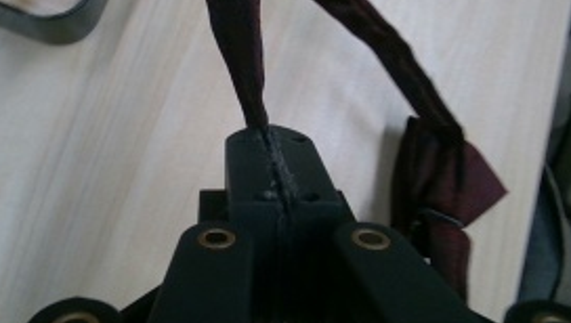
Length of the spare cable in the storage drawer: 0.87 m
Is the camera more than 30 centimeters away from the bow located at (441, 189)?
No
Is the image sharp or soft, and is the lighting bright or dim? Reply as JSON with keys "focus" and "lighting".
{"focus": "soft", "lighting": "dim"}
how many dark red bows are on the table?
There is one dark red bow.
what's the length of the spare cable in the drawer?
The spare cable is 0.87 m long.
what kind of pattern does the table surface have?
It has a light wood-grain pattern.
